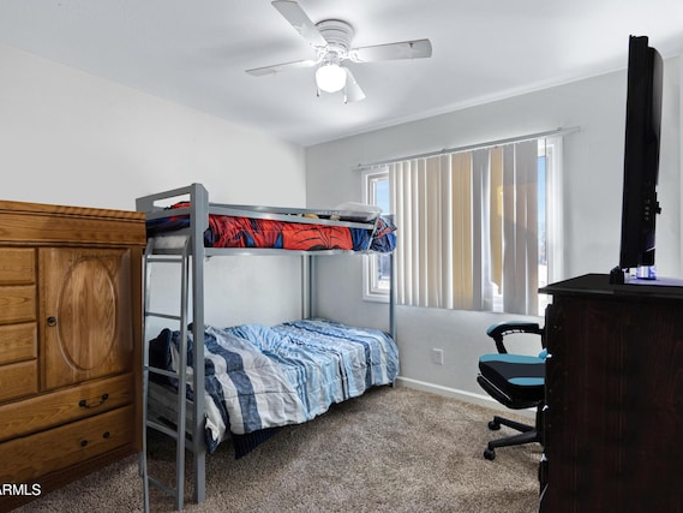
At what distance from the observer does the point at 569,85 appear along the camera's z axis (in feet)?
8.19

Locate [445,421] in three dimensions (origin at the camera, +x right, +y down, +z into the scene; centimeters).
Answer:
(73, 115, 260)

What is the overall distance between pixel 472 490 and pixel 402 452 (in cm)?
45

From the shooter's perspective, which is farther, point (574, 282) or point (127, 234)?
point (127, 234)

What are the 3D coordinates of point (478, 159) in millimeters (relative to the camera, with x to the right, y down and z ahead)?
(1030, -733, 2798)

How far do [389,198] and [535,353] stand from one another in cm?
166

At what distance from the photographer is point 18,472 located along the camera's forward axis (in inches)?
51.6

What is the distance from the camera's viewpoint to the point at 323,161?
148 inches

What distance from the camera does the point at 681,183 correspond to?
7.01 ft

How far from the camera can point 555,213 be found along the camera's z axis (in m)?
2.55

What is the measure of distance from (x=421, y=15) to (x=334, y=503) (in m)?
2.36

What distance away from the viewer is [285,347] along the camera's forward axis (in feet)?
9.11

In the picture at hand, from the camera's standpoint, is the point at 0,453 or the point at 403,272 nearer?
the point at 0,453

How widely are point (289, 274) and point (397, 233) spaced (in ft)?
3.85

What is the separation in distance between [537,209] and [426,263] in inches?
35.9

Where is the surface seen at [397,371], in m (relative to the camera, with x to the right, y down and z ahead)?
(0.49, 1.01, 3.24)

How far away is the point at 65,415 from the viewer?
1431 mm

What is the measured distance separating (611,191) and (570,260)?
1.60ft

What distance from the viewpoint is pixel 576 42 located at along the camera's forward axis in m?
2.02

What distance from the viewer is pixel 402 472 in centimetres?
200

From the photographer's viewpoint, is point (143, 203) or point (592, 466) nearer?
point (592, 466)

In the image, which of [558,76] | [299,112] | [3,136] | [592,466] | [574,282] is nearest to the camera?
[592,466]

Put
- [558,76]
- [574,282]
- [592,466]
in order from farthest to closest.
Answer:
[558,76] → [574,282] → [592,466]
